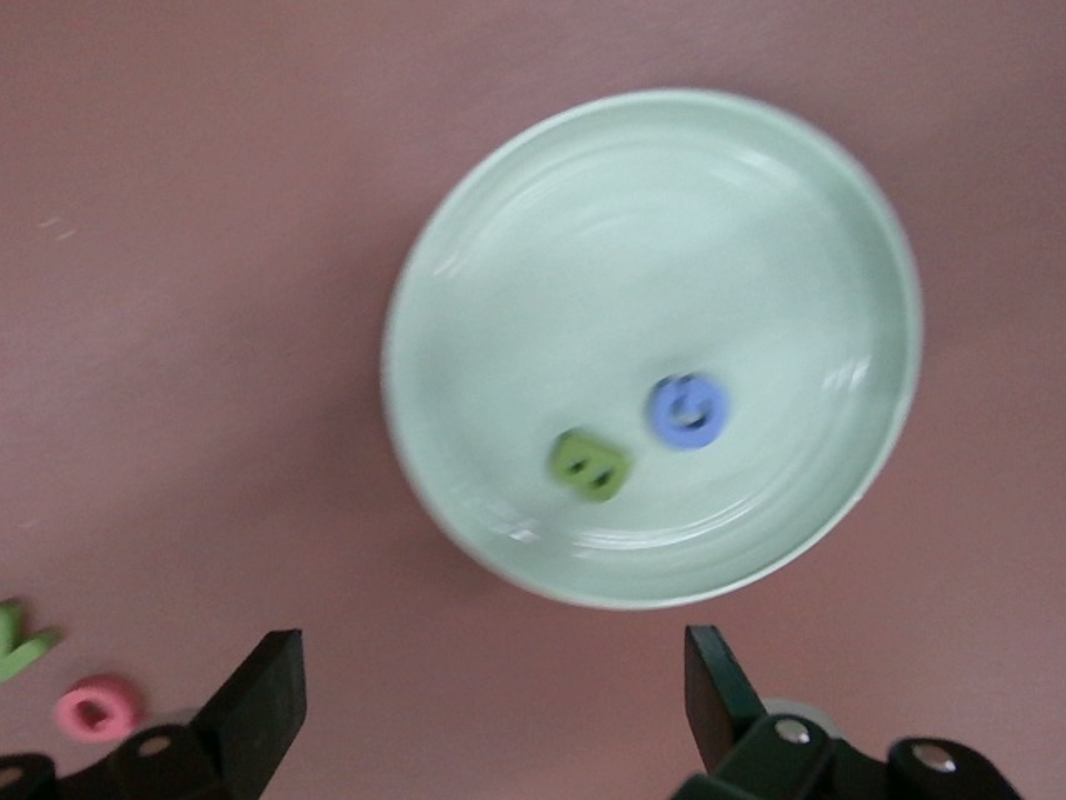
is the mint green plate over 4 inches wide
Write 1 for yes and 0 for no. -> 1
